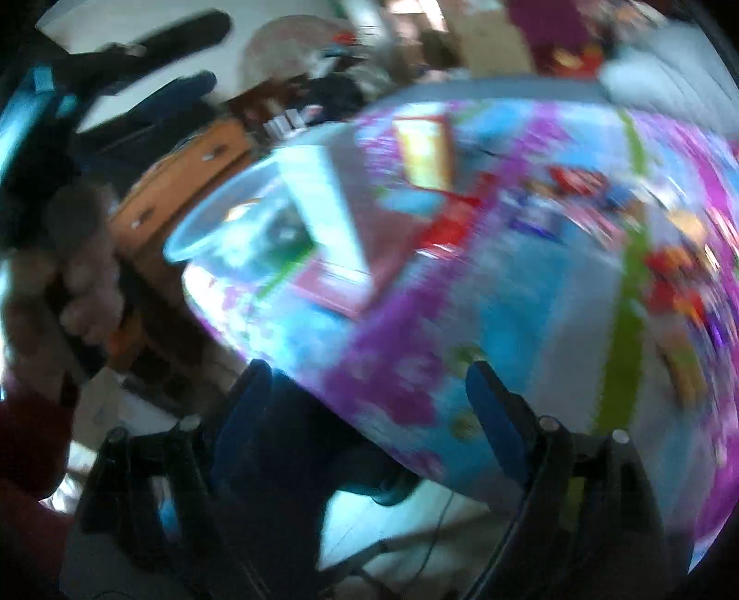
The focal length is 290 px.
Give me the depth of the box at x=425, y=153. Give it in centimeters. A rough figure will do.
40 centimeters
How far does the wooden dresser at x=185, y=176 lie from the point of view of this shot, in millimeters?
982 millimeters
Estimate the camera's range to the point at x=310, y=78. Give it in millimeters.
1706 millimeters
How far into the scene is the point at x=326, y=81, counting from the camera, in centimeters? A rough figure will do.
163 centimeters
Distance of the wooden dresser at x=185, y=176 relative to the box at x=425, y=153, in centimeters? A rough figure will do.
109 centimeters
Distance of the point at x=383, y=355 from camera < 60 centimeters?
yes
